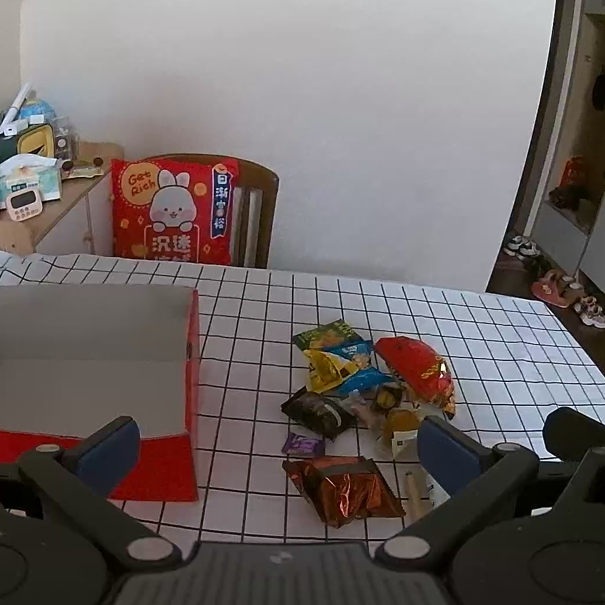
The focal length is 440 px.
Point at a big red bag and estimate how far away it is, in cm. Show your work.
Position in the image: (171, 209)
Endpoints: (112, 211), (231, 211)
Apparent span = 231 − 112 = 119 px
Real span ≈ 33.1 cm
Depth = focal length × real span / apparent span = 440 × 33.1 / 119 = 122.4 cm
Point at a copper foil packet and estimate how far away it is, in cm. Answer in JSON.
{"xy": [347, 489], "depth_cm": 35.2}
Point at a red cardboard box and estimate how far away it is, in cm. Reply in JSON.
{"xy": [38, 365], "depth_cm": 49.0}
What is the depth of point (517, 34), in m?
0.96
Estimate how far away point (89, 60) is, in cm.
101.1
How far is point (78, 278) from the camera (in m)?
0.66
